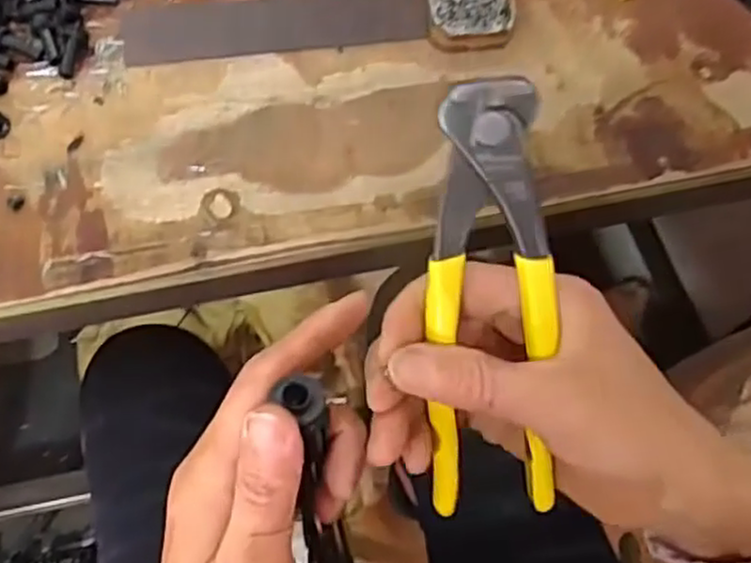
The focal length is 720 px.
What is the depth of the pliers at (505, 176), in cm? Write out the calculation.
Edges: (453, 86), (453, 514)
Actual size across the view ≈ 15.1 cm
Size in pixels = 514 - 86 = 428 px
Distance from the camera = focal length × actual size / size in pixels = 720 × 15.1 / 428 = 25.4 cm
